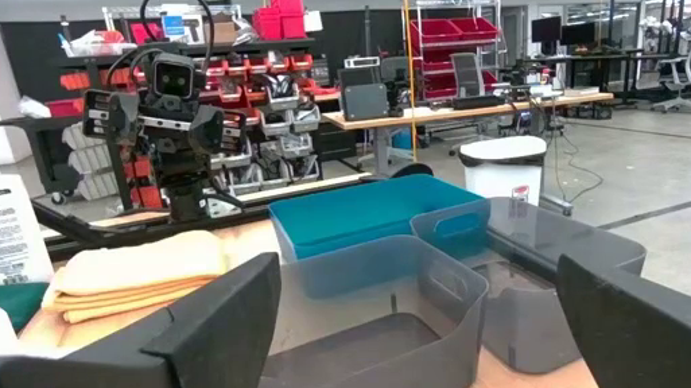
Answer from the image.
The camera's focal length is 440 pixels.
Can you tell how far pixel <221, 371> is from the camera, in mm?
77 millimeters
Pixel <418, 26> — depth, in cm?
453.5 centimeters
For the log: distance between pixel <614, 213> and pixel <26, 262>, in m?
3.001 meters
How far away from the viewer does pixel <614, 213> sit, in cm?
267.8 centimeters
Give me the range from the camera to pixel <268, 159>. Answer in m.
2.462 meters
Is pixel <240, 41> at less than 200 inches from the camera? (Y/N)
Y
